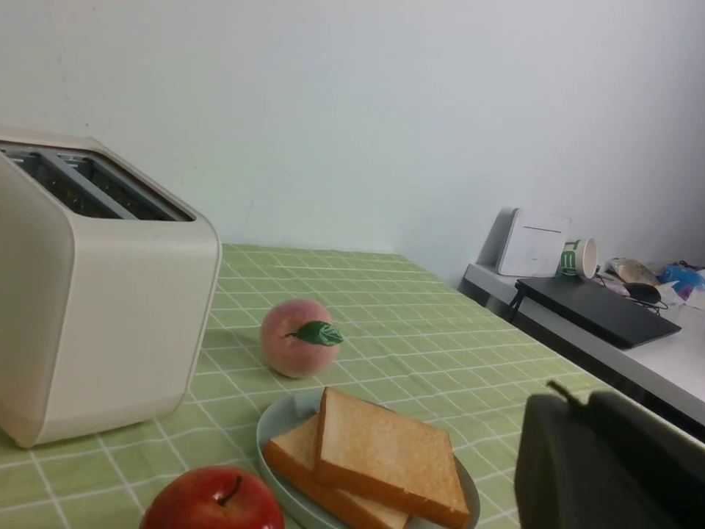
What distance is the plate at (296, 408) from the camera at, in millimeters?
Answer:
579
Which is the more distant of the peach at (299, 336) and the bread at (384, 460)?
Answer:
peach
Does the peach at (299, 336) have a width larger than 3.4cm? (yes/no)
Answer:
Yes
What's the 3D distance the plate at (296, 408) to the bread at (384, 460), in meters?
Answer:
0.103
